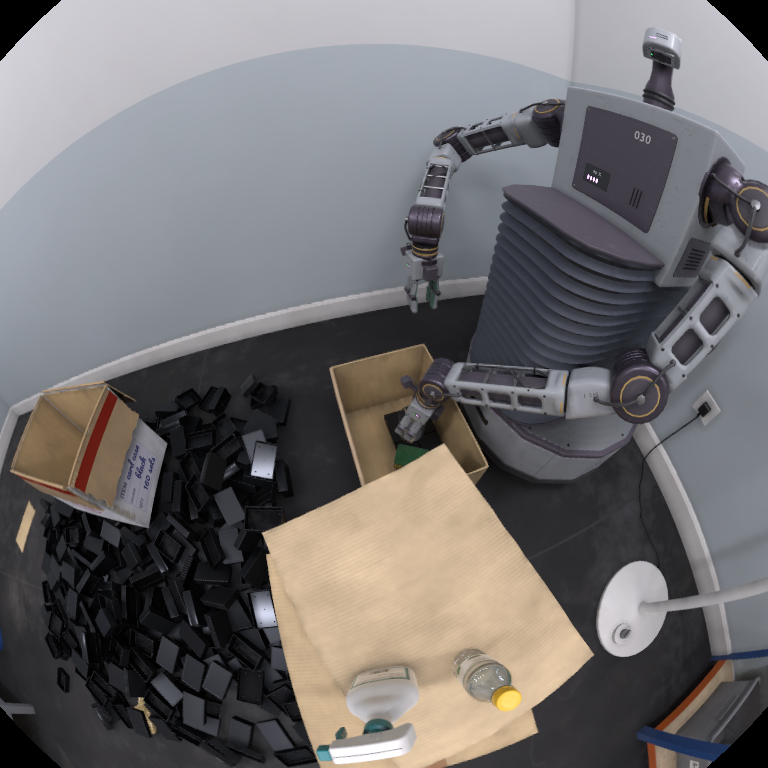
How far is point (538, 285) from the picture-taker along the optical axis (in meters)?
0.46

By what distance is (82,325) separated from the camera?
897 millimetres

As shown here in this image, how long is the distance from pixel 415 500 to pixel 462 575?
0.17 metres

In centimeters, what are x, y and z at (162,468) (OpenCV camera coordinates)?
(-81.4, 31.1, 87.3)

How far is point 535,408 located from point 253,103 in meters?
1.12

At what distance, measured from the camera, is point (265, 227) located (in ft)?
3.04

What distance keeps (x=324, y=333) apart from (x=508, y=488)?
0.94 m

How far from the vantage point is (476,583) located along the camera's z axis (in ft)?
1.46

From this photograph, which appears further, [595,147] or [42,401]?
[42,401]

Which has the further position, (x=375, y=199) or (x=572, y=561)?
(x=375, y=199)

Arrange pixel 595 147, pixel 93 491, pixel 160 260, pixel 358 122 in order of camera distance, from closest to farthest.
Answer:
1. pixel 595 147
2. pixel 93 491
3. pixel 358 122
4. pixel 160 260

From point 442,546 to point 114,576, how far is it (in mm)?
1138

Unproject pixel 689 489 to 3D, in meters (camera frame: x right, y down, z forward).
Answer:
(1.060, 0.366, 0.614)

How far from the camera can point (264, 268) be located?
1054mm

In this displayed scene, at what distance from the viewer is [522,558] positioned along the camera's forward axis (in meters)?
0.46

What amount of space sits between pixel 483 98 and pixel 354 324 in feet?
3.52

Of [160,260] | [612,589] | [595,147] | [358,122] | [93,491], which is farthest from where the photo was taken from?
[160,260]

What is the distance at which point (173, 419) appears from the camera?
903mm

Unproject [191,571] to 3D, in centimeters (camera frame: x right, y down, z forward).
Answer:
(-57.0, 55.5, 64.6)

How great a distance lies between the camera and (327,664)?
357mm

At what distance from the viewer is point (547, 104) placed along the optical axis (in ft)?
1.31

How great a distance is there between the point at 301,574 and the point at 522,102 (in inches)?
61.22
